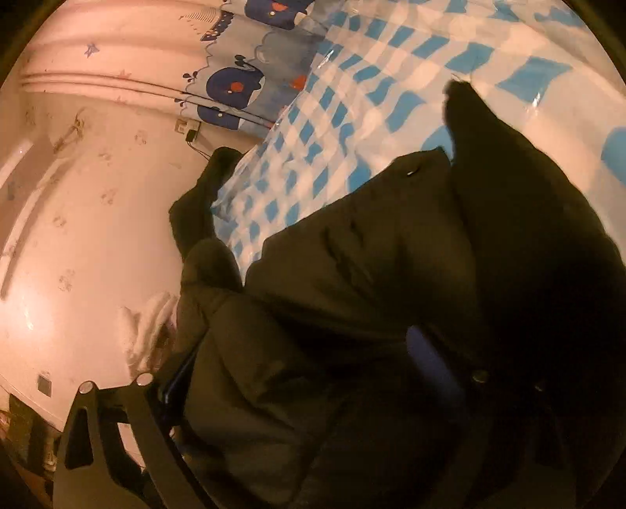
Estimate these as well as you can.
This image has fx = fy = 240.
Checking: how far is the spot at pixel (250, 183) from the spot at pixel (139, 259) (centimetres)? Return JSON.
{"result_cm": 69.6}
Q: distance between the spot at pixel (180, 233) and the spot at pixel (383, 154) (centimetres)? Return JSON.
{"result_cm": 103.4}
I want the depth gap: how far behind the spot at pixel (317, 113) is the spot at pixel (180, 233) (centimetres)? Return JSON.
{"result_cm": 47.4}
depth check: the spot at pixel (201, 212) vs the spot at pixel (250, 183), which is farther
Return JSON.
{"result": "spot at pixel (201, 212)"}
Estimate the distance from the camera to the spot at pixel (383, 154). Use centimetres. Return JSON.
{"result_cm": 25.4}
